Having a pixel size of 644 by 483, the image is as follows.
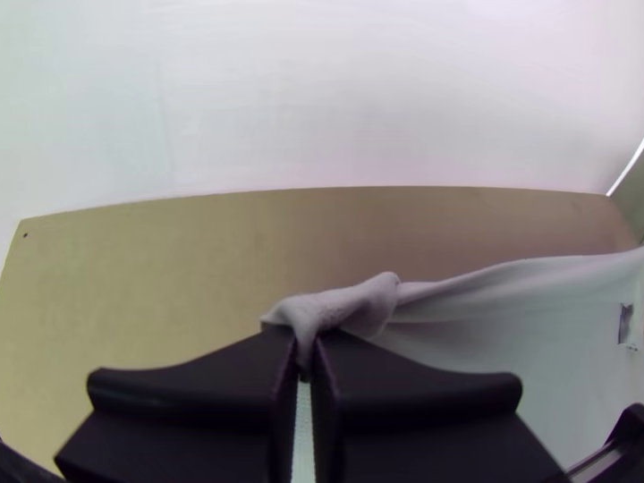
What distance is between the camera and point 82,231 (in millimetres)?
253

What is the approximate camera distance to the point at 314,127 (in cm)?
28.9

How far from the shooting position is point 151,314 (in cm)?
22.1

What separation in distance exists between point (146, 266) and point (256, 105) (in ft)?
0.576

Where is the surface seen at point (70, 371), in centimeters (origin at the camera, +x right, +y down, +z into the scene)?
(-20.4, 10.7, 17.2)

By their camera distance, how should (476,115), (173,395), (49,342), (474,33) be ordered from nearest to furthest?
(173,395) < (49,342) < (474,33) < (476,115)

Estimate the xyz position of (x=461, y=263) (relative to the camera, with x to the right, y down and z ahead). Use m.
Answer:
(0.149, 0.023, 0.309)

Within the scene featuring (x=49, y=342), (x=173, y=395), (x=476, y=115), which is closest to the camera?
(x=173, y=395)

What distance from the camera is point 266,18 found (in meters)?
0.191

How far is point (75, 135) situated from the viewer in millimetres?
205

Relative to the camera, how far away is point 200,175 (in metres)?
0.297

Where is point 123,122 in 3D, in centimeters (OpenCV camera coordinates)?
(-17.4, -10.7, 21.9)

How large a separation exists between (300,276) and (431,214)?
0.179m

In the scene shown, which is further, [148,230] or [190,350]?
[148,230]

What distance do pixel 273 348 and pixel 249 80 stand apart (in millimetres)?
234

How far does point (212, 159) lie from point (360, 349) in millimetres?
269

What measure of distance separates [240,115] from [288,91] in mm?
49

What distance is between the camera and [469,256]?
0.317m

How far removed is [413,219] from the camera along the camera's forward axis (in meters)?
0.336

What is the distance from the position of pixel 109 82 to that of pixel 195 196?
0.153 m

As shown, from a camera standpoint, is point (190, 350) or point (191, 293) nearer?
point (190, 350)

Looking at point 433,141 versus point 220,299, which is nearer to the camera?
point 220,299

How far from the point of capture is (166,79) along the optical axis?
205mm
